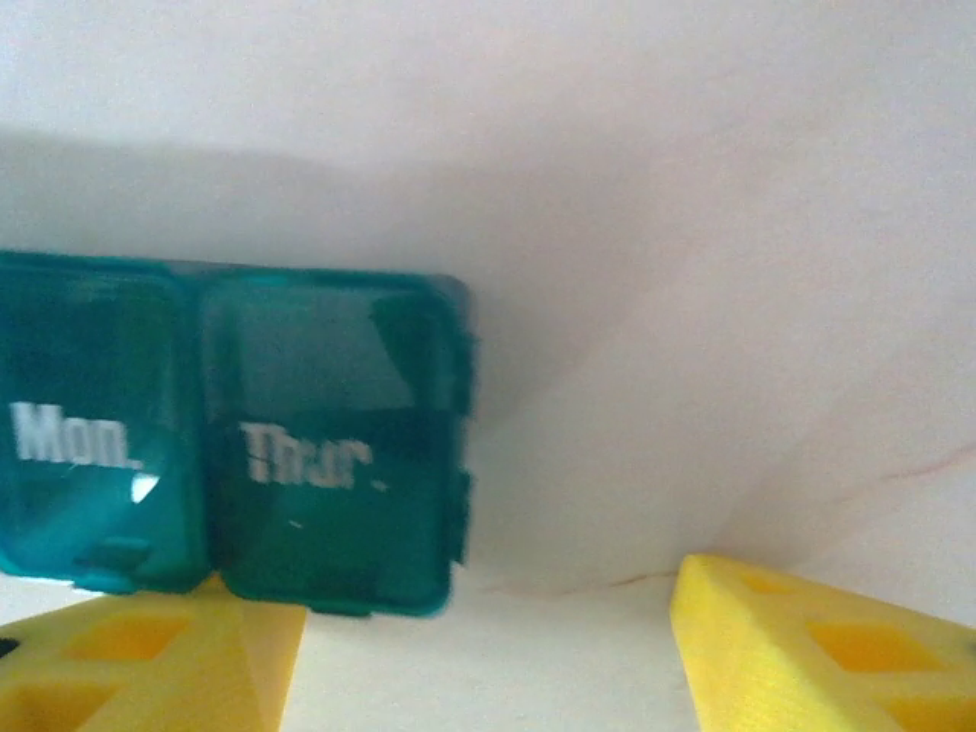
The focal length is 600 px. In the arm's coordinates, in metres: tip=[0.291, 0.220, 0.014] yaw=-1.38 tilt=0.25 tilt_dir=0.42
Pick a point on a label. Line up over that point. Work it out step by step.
Label: at (49, 435)
Where the gripper would land: (493, 580)
Gap right in the picture ~ -0.048 m
Gap up in the picture ~ 0.032 m
Picture right, in the arm's axes = (cos(yaw), sin(yaw)) = (cos(-1.38), sin(-1.38)) = (0.190, -0.982)
Picture up, in the arm's axes = (-sin(yaw), cos(yaw)) = (0.982, 0.190)
Move = gap right * picture right + gap up * picture up = -0.048 * (0.190, -0.982) + 0.032 * (0.982, 0.190) = (0.022, 0.053) m
New position = tip + move = (0.291, 0.220) + (0.022, 0.053) = (0.313, 0.273) m
Length of the move = sqrt(0.022**2 + 0.053**2) = 0.057 m
Lined up already (within 0.02 m)? 0.057 >= 0.02, so no
